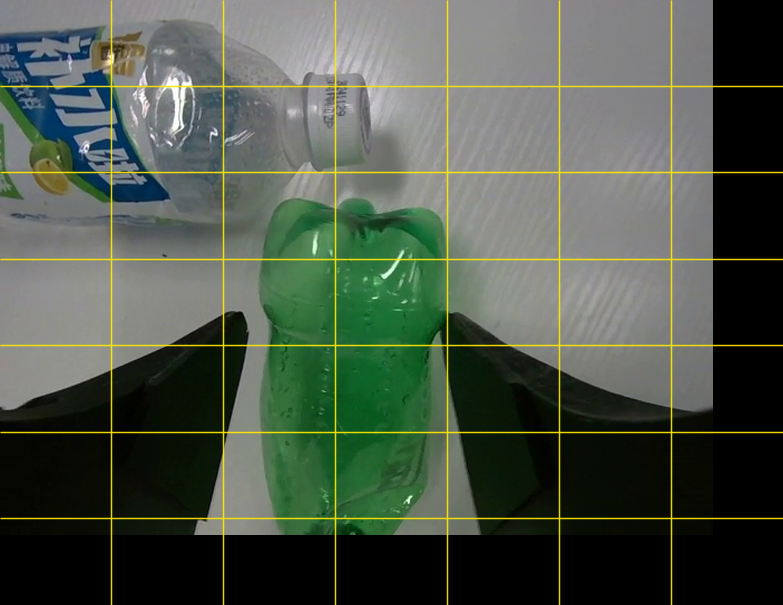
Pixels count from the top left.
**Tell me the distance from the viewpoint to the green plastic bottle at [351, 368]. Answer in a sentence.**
Its depth is about 13.1 cm.

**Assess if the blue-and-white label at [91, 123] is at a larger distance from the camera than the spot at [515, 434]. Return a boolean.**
true

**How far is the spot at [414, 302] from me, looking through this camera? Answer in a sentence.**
I'd say 12.5 cm.

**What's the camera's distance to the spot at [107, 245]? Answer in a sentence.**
I'd say 20.0 cm.

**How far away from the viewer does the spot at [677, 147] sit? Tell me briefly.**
About 16.1 cm.

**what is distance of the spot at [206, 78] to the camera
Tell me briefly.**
Approximately 12.8 cm.

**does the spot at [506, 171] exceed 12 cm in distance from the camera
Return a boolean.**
true

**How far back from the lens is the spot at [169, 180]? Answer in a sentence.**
I'd say 13.1 cm.

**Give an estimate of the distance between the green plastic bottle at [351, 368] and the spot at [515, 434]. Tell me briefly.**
Somewhere around 5.8 cm.

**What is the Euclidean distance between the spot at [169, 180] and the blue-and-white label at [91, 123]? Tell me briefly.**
About 2.7 cm, straight-line.

